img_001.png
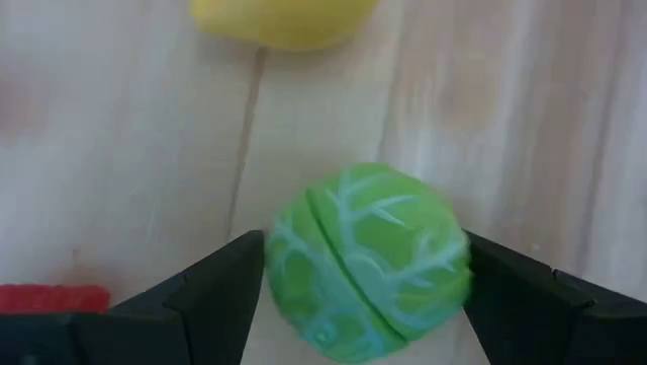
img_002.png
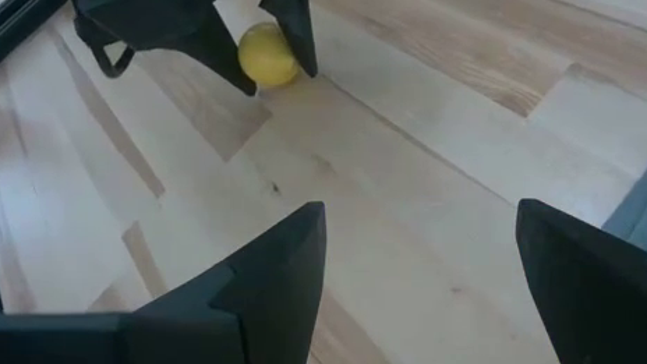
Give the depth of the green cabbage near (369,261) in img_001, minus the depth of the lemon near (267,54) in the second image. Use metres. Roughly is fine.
-0.23
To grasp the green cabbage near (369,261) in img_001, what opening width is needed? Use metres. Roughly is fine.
0.05
